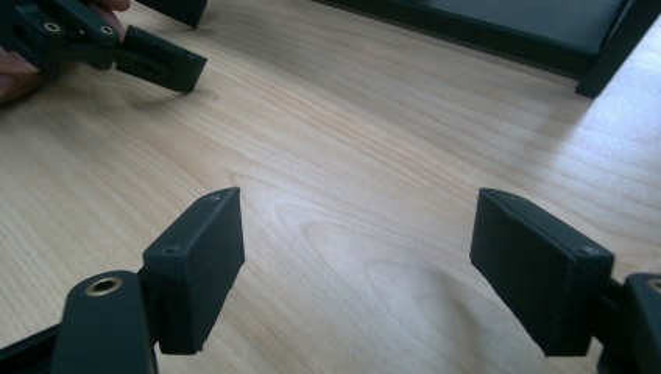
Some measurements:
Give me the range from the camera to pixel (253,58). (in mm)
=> About 197 mm from the camera.
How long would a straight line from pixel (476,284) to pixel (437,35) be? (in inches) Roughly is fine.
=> Estimated: 6 in.
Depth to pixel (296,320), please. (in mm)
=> Depth: 104 mm.
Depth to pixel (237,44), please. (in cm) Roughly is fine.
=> Pixel (237,44) sits about 21 cm away.
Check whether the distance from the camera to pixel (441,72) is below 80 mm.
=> No
